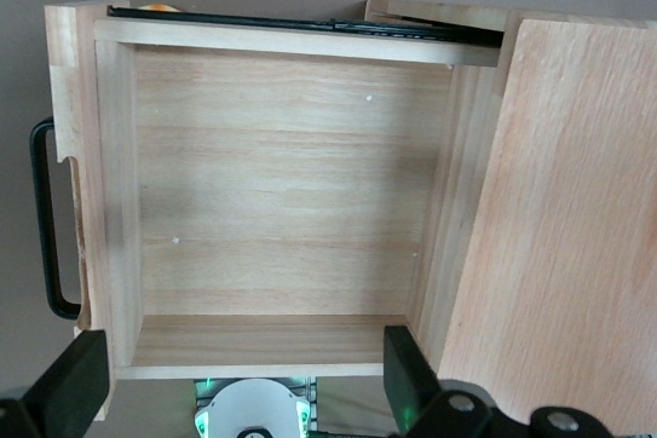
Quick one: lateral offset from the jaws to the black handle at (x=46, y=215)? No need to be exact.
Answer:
6 inches left
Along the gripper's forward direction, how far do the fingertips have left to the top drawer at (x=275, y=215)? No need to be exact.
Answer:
10 inches
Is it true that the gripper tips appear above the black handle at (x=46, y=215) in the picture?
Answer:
no
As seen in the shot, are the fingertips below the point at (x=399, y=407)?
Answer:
no
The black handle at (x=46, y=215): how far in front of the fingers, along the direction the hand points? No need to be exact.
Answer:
7 inches
